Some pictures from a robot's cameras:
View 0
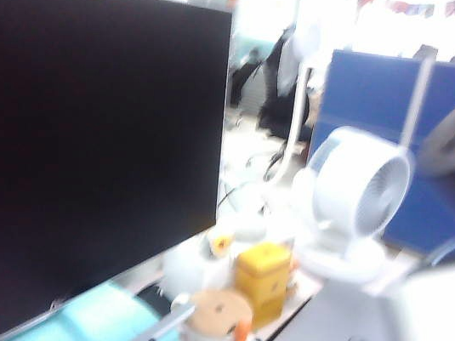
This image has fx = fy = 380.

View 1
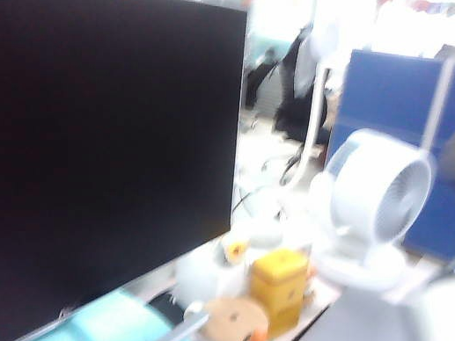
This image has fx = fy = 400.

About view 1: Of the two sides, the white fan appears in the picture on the right.
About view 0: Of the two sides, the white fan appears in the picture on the right.
